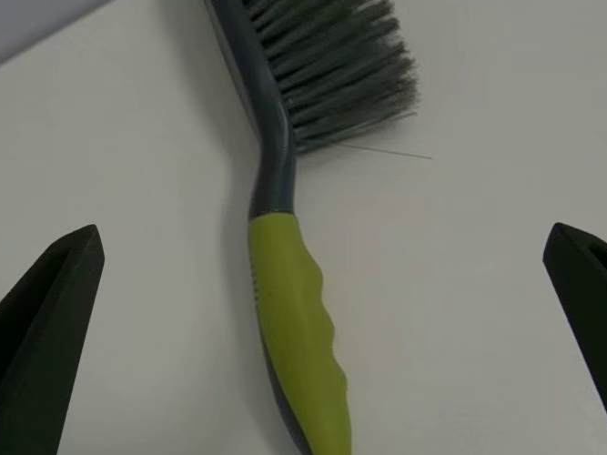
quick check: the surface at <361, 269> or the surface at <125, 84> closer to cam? surface at <361, 269>
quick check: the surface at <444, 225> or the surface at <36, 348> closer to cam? surface at <36, 348>
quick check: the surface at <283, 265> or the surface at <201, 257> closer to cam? surface at <283, 265>
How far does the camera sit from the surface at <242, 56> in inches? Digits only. 10.3
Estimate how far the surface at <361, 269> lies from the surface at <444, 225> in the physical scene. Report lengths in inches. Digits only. 1.7
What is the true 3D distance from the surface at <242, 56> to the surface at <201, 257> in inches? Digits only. 3.6
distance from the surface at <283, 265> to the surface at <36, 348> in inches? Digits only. 6.1
